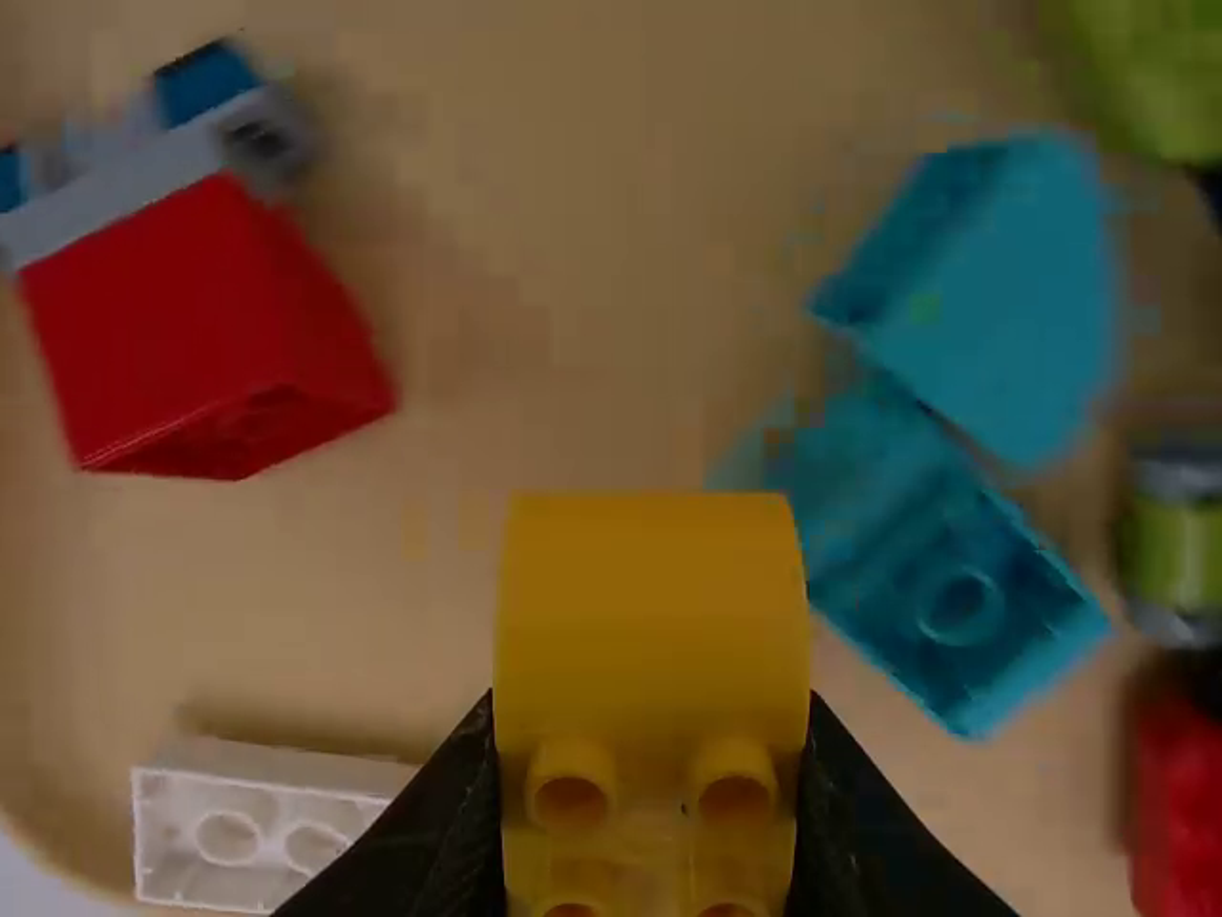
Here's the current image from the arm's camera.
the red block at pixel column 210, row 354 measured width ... 4.0 centimetres
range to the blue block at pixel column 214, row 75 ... 10.7 centimetres
